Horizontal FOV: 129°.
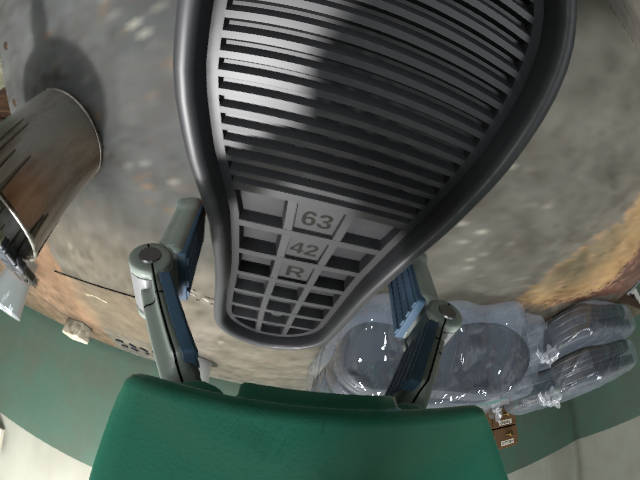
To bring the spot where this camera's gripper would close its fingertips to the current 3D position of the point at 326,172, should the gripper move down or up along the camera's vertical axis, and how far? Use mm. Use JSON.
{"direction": "up", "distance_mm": 27}

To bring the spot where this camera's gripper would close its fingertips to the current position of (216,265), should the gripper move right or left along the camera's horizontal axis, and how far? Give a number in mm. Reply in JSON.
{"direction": "left", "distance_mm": 39}

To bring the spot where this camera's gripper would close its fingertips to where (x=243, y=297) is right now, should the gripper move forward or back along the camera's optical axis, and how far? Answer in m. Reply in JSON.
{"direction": "forward", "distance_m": 0.045}

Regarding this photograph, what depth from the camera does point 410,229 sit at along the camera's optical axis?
0.111 metres

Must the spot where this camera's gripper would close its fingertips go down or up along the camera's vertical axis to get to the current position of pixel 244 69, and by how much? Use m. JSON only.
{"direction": "up", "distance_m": 0.052}

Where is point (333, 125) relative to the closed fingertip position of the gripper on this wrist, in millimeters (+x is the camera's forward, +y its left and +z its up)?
(-46, -12, 39)

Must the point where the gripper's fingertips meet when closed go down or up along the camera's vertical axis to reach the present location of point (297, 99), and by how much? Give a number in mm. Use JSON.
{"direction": "up", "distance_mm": 45}

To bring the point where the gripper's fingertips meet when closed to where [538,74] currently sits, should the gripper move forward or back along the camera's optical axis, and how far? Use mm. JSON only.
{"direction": "back", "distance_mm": 74}

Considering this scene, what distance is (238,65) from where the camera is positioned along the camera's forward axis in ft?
0.220

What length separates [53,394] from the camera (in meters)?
0.457

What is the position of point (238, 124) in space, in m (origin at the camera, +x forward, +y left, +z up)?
(0.080, 0.025, 0.036)

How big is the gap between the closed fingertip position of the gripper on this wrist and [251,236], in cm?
2.5

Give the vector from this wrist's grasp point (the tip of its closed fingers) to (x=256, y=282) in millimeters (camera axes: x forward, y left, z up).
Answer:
(32, 29, -20)

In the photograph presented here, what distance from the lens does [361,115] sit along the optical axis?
0.256 ft

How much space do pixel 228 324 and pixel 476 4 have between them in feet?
0.685

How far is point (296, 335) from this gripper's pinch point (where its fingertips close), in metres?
0.103

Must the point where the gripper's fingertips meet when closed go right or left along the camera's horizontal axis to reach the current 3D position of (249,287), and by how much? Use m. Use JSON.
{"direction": "left", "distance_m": 0.033}

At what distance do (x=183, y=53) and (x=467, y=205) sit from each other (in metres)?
0.095

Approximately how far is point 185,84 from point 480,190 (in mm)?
92

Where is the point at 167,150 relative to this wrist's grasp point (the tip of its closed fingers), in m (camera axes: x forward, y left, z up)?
(0.041, 0.096, 0.065)
